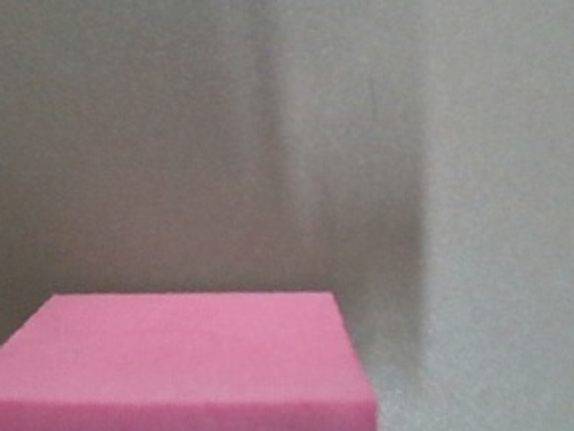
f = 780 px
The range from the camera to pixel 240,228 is 6.5 in.
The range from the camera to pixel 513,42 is 6.4 in.
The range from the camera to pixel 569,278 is 6.8 in.
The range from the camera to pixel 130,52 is 6.2 in.
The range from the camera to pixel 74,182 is 6.4 in.
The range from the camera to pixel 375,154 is 6.5 in.
